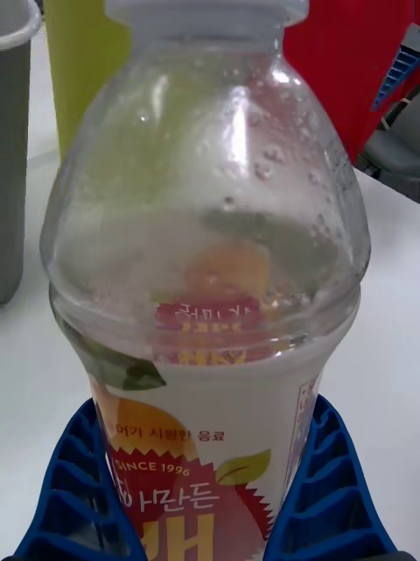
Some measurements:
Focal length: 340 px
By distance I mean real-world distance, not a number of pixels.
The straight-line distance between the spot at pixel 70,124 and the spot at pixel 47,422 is 30.4 cm.
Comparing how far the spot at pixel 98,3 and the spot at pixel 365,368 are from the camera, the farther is the spot at pixel 365,368.
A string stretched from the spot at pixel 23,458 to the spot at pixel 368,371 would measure 36.1 cm.
